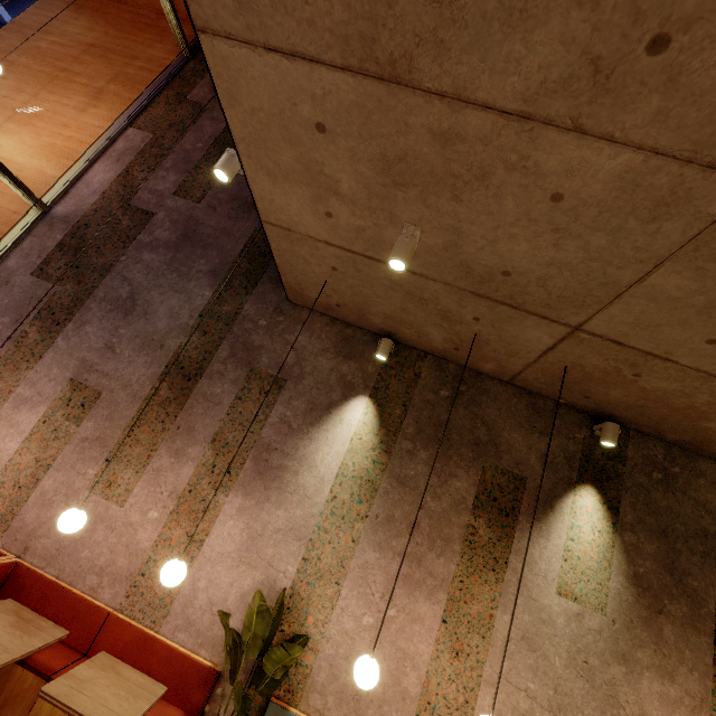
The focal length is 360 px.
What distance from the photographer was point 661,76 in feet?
4.75

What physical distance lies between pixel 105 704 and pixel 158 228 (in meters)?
5.27

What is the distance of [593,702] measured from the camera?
3301mm

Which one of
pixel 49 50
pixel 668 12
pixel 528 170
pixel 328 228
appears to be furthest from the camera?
pixel 49 50

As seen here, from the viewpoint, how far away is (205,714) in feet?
10.7

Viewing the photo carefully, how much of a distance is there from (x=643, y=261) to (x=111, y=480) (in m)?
5.24

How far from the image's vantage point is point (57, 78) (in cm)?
651

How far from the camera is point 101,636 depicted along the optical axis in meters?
3.40

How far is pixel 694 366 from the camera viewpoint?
2859mm

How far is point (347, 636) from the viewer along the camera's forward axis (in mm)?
3479

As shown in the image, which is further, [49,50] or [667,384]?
[49,50]

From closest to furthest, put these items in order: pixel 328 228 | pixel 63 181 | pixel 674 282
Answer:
1. pixel 674 282
2. pixel 328 228
3. pixel 63 181

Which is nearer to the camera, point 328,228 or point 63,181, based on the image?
point 328,228

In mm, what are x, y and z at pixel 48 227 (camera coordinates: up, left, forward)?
(1921, 4560, 5277)

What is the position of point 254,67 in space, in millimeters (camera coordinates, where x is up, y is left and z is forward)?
(1699, 606, 2096)

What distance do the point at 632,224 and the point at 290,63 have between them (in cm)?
213

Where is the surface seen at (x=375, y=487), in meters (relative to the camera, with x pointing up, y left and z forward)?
(-1.44, -0.19, 3.98)

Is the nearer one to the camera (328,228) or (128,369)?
(328,228)

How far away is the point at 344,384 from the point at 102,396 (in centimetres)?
293

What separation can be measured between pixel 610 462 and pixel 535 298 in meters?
2.52

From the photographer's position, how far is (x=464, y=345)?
4004 millimetres

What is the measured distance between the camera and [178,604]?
3568 millimetres

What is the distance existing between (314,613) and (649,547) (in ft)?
11.6
